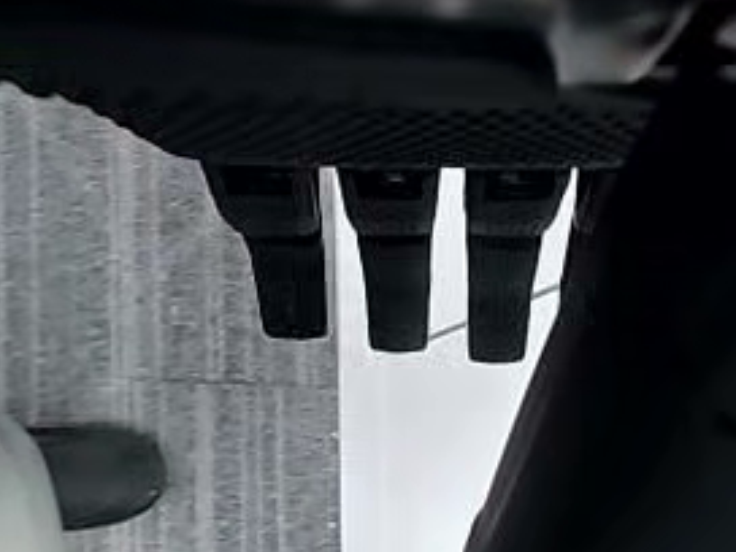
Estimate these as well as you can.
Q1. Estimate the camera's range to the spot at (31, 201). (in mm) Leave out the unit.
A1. 600

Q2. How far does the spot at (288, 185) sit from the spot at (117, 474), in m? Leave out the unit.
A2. 0.489

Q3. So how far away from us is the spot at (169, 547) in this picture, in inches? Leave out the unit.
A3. 22.6

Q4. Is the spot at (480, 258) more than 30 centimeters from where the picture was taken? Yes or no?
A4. No.

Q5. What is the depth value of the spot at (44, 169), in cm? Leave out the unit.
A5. 60.8

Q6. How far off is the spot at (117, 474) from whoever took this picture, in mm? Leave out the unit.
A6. 556

